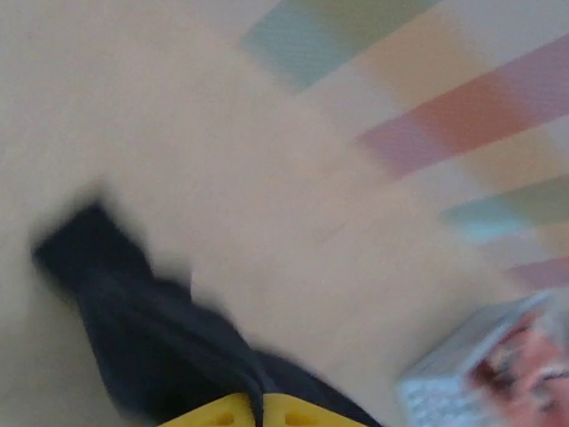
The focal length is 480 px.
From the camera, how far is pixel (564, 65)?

approximately 43.7 cm

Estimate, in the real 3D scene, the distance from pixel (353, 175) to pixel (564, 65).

approximately 22.3 cm

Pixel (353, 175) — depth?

approximately 55.8 cm

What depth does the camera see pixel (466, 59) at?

approximately 45.4 cm

